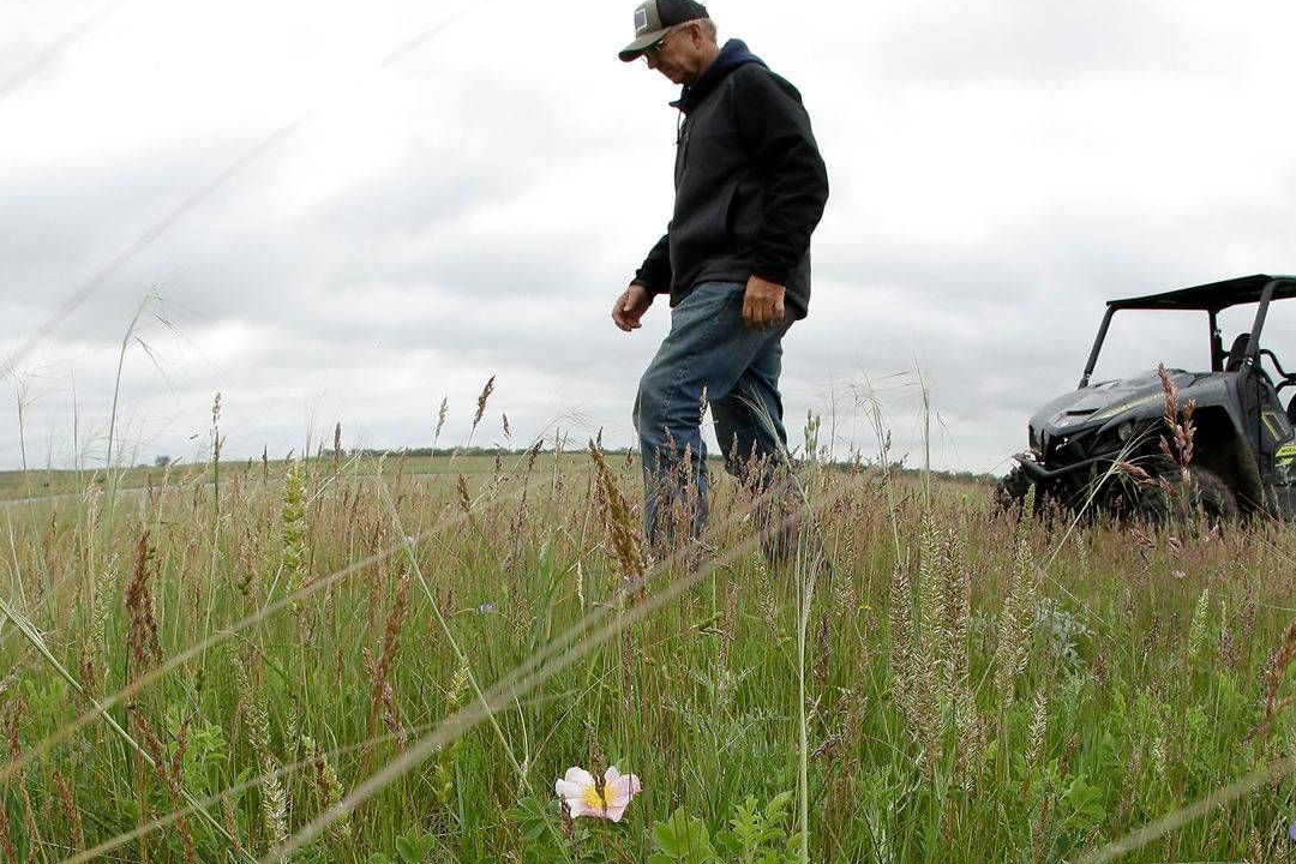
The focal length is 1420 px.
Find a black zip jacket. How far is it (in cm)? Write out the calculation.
Location: (741, 186)
Opposite edges: (731, 279), (751, 54)
Apparent span = sqrt((751 - 731)^2 + (279 - 54)^2) = 226 px
Actual span: about 70.0 cm
Distance = focal length * actual span / apparent span = 1420 * 70.0 / 226 = 439.8 cm
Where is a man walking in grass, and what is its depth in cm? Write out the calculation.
Location: (721, 275)
Opposite edges: (696, 534), (701, 6)
Apparent span = sqrt((701 - 696)^2 + (534 - 6)^2) = 528 px
Actual span: about 163.3 cm
Distance = focal length * actual span / apparent span = 1420 * 163.3 / 528 = 439.2 cm
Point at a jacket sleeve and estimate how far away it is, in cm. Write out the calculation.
Location: (780, 171)
Opposite edges: (763, 69), (787, 285)
Apparent span = sqrt((787 - 763)^2 + (285 - 69)^2) = 217 px
Actual span: about 65.8 cm
Distance = focal length * actual span / apparent span = 1420 * 65.8 / 217 = 430.6 cm
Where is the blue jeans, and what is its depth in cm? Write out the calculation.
Location: (733, 407)
Opposite edges: (696, 534), (717, 282)
Apparent span = sqrt((717 - 696)^2 + (534 - 282)^2) = 253 px
Actual span: about 77.8 cm
Distance = focal length * actual span / apparent span = 1420 * 77.8 / 253 = 436.7 cm
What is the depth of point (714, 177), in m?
4.441
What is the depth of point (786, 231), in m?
4.245
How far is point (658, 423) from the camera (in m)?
4.362
